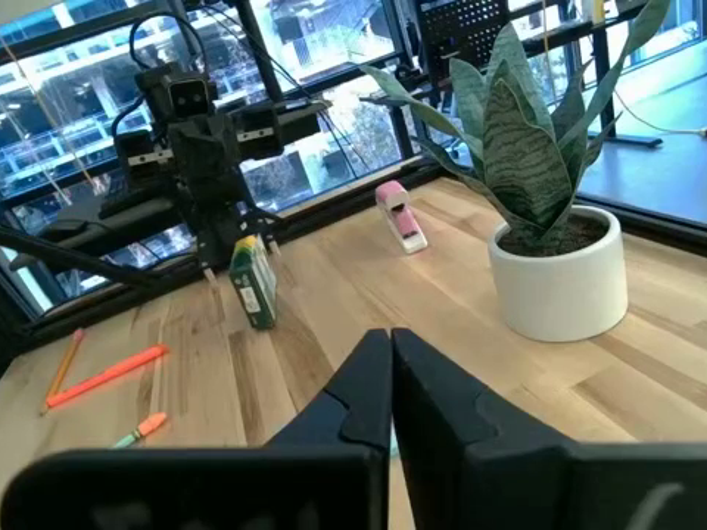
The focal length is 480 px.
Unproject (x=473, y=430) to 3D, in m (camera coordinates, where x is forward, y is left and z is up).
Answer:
(0.062, -0.015, -0.021)

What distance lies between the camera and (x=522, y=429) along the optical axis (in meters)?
0.062

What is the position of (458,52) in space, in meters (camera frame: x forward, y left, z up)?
(2.256, -0.494, 1.001)

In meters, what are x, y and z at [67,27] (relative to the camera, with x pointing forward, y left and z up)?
(3.355, 2.035, 1.688)

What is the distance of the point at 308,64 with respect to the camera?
142.02 inches

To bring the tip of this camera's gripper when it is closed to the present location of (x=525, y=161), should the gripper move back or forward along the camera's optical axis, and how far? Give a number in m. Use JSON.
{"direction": "forward", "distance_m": 0.198}

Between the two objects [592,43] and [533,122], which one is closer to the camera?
[533,122]

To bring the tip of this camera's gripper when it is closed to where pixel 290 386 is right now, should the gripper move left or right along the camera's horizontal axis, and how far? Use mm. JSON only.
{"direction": "left", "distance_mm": 65}

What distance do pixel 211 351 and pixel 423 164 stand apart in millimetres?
499

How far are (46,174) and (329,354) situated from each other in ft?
12.770

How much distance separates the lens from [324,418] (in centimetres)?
6.5

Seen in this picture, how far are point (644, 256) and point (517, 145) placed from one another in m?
0.218

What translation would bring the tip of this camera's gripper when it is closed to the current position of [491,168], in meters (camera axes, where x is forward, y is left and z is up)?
(0.202, -0.079, 0.082)

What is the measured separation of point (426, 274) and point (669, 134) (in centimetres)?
296.8

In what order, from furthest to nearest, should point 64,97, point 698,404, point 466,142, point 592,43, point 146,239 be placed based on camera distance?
point 64,97 → point 592,43 → point 146,239 → point 466,142 → point 698,404

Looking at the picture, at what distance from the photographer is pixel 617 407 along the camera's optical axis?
0.298 m

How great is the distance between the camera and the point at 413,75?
8.426 feet

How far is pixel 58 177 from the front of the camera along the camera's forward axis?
3.534 meters

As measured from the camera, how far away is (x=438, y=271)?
521 millimetres

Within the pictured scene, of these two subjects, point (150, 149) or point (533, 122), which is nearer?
point (533, 122)

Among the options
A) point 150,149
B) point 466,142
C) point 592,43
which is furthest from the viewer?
point 592,43

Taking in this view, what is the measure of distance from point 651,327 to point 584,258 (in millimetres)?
80

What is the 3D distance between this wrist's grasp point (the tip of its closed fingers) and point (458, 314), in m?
0.341

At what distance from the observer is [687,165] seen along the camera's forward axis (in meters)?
2.392

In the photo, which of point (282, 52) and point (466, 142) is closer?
point (466, 142)

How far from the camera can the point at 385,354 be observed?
0.090 meters

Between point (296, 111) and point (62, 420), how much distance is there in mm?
785
